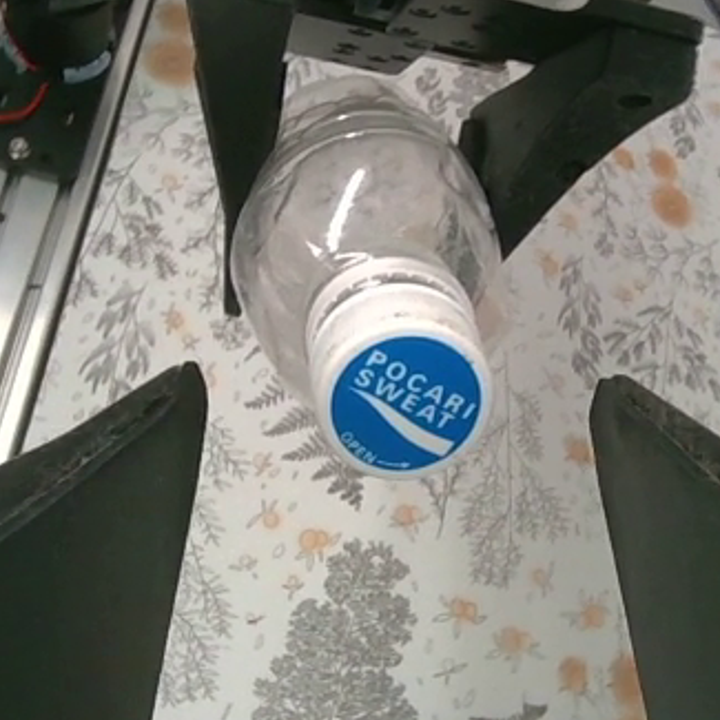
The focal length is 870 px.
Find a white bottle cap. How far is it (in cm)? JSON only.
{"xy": [399, 377], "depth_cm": 13.6}
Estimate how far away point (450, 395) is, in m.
0.139
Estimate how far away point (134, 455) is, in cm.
11.1
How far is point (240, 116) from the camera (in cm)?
20.1
